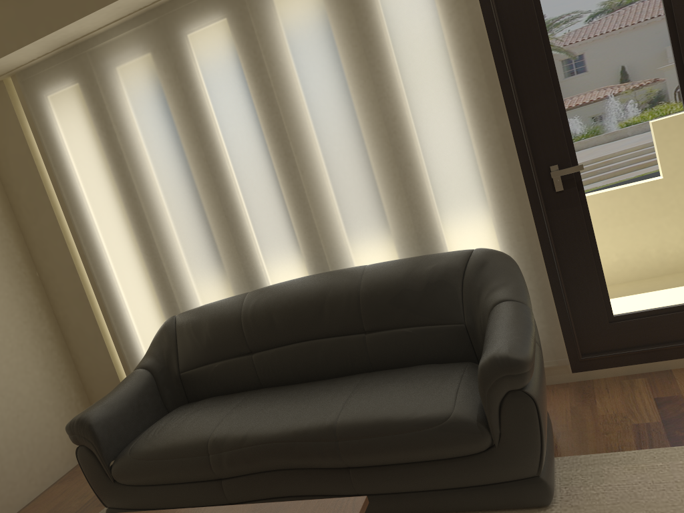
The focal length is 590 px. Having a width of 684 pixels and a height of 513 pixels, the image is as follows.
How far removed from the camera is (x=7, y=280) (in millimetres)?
3942

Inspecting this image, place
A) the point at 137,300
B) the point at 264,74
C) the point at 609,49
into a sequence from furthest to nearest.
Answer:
1. the point at 137,300
2. the point at 264,74
3. the point at 609,49

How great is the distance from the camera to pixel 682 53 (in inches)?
104

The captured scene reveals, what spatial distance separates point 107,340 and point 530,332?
302 centimetres

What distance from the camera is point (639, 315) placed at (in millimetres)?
2997

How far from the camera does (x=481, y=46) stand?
2854 millimetres

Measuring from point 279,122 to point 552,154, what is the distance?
145 cm

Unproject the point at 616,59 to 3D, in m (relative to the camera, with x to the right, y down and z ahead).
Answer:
(1.27, -0.92, 2.75)

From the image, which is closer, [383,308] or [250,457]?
[250,457]

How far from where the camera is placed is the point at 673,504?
2082 millimetres

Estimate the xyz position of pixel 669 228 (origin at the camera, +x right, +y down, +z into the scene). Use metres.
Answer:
(1.58, -0.13, 2.87)

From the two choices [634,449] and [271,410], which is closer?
[634,449]

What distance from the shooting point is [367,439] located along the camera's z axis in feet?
7.90

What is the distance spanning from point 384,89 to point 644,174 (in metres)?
1.33

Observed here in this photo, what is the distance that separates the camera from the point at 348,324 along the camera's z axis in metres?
2.99

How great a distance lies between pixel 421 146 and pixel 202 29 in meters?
1.39

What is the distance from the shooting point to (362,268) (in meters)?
3.09

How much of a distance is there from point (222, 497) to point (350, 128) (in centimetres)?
195

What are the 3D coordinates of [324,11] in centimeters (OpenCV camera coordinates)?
(-9, -126, 305)

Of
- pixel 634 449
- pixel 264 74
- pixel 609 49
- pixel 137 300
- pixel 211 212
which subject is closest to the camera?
pixel 634 449

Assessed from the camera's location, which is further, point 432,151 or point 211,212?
point 211,212

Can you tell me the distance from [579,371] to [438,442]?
122 centimetres

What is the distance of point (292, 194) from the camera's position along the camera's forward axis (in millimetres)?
3372
